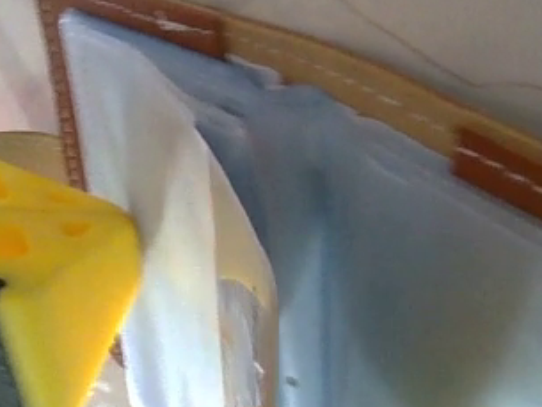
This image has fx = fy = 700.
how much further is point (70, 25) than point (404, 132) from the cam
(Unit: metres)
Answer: 0.051
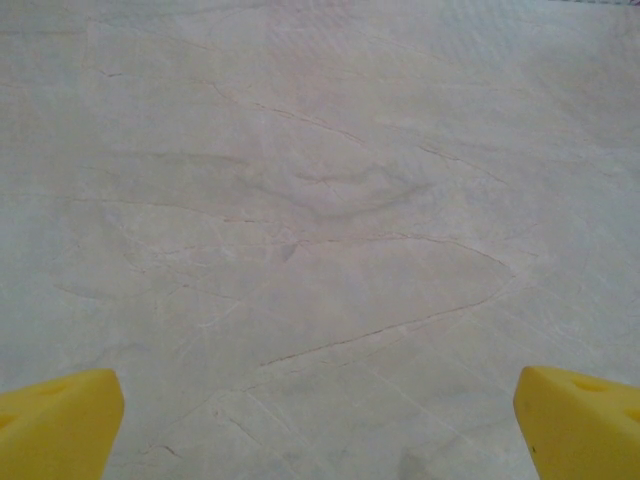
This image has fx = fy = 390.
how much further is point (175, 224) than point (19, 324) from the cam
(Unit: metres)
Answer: 0.032
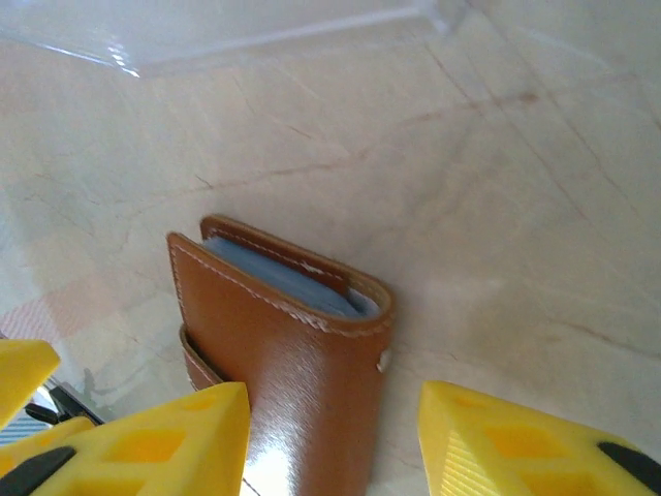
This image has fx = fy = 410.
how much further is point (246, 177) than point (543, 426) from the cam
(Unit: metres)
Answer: 0.051
